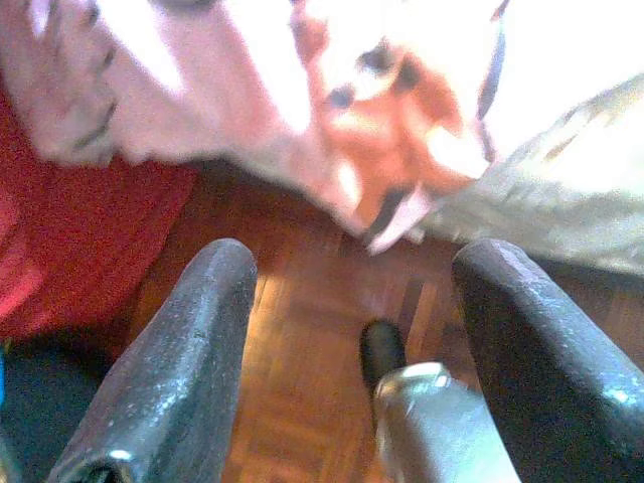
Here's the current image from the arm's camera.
(1) Check which of the point at <194, 120> and the wooden floor @ <301, 372> is farther from the camera.
Solution: the wooden floor @ <301, 372>
(2) the depth at the point at <380, 63>? (Unit: inches) Round it.
Solution: 9 in
(3) Estimate the true distance between the point at <588, 46> and the wooden floor @ <301, 372>. (Unit: inches) Round it.
Solution: 23 in
